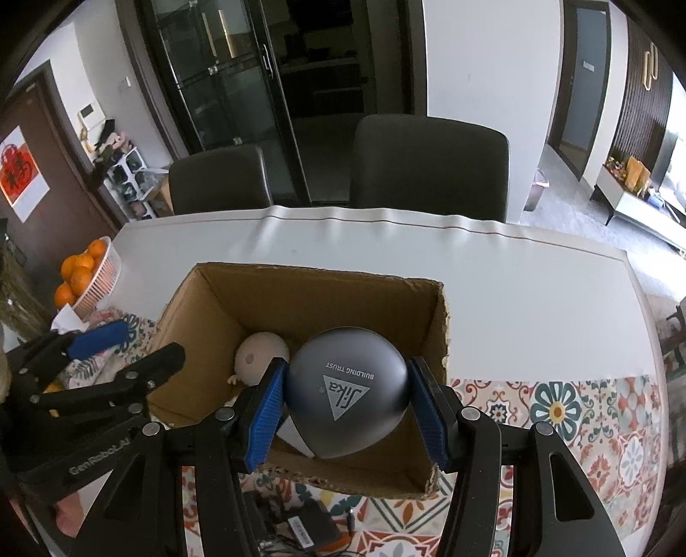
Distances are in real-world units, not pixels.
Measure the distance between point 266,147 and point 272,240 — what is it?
4.198 ft

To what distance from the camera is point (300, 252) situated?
43.6 centimetres

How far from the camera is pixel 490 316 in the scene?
12.80 inches

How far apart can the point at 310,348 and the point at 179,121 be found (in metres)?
1.888

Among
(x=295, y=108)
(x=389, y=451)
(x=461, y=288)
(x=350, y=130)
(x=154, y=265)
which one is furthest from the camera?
(x=295, y=108)

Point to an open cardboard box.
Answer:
[437,343]

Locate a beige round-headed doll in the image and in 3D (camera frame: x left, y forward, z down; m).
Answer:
[257,354], at (0.102, 0.286, 0.068)

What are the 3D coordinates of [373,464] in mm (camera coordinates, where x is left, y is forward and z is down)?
(-29, 243, 183)

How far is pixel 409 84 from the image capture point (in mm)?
897

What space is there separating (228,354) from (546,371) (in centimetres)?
41.2

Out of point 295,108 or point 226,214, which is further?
point 295,108

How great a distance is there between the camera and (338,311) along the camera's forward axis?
241 mm

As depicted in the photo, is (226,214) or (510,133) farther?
(510,133)

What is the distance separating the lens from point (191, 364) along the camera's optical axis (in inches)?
9.14

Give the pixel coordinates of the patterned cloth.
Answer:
(579,420)

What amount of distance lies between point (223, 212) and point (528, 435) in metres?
0.642

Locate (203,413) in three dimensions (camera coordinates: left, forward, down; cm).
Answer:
(15.9, 24.3, 13.2)

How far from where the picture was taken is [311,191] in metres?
1.758

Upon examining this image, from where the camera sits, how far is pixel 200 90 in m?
1.019

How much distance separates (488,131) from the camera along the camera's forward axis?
17.78 inches
